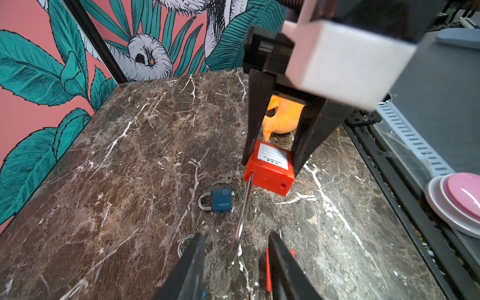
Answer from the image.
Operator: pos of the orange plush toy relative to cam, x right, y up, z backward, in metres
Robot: [0.101, 0.042, -0.358]
